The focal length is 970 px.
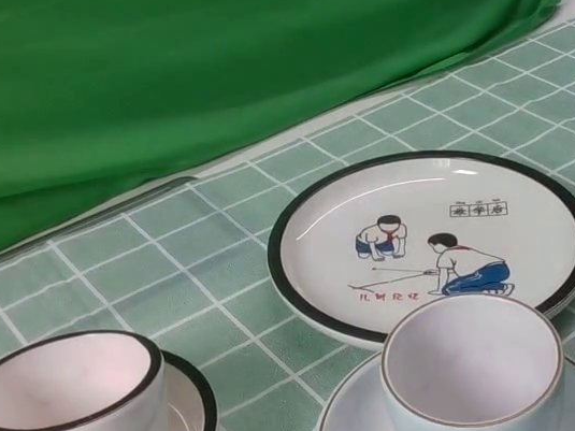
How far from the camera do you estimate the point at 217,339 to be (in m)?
0.544

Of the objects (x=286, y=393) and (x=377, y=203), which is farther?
(x=377, y=203)

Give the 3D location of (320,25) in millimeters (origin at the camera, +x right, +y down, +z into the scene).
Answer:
(24, -140, 711)

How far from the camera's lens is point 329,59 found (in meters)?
0.728

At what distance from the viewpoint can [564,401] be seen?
0.414m

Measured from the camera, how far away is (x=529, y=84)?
0.738 m

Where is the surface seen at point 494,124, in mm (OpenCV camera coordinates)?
(151, -67, 695)

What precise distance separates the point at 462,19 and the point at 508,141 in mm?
159

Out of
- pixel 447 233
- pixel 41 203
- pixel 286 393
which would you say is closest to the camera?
pixel 286 393

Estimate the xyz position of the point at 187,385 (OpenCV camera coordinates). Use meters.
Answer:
(-0.043, 0.074, 0.442)

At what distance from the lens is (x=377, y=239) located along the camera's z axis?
0.588 m

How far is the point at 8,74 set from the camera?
60.2 cm

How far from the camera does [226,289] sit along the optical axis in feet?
1.892

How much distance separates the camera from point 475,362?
0.412m

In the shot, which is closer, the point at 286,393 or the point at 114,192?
the point at 286,393

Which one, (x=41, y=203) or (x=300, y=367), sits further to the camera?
(x=41, y=203)

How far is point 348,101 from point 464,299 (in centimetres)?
36.3

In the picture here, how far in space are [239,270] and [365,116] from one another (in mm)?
192

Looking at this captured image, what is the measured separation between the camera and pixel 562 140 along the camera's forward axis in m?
0.668

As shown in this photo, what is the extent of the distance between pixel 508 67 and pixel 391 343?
1.407ft

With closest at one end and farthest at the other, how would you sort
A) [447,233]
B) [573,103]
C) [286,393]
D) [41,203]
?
[286,393], [447,233], [41,203], [573,103]

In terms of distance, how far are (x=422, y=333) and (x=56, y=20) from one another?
0.323 metres

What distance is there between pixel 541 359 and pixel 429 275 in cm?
17.4
